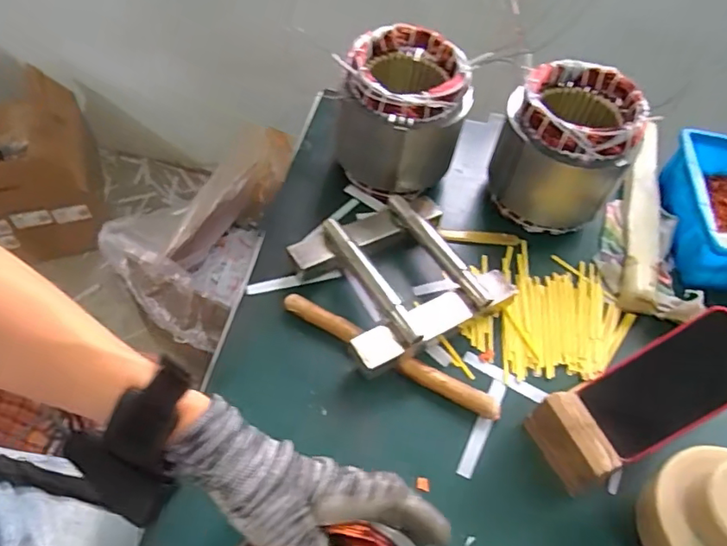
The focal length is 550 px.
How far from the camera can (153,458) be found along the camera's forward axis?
325 mm

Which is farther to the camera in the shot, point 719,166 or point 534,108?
point 719,166

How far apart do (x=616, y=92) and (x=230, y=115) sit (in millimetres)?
1141

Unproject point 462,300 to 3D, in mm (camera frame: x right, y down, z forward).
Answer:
(107, 29, 591)

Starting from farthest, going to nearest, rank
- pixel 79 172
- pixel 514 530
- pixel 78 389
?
1. pixel 79 172
2. pixel 514 530
3. pixel 78 389

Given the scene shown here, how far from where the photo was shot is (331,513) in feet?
1.06

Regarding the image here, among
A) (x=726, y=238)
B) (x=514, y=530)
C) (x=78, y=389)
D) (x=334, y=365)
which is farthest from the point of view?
(x=726, y=238)

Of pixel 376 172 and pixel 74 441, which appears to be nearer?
pixel 74 441

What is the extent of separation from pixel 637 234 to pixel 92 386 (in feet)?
2.03

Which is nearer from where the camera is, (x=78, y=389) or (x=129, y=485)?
(x=78, y=389)

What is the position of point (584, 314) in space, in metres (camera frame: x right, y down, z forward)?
(0.258, 0.049, 0.635)

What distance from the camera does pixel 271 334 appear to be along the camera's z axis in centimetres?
60.1

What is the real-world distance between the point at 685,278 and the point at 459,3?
99.2cm

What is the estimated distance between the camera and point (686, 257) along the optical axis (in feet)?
2.19

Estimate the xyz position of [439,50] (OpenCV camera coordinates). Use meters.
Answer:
(0.090, -0.265, 0.650)

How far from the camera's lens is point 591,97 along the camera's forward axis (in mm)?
654

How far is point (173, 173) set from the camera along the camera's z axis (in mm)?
1636

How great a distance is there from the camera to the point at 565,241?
70.8cm

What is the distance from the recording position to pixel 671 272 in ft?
2.27

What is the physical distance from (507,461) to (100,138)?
1555mm

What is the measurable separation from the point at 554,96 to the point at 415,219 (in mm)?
234

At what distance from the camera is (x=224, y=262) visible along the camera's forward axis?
1.26 meters

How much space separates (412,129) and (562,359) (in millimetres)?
304
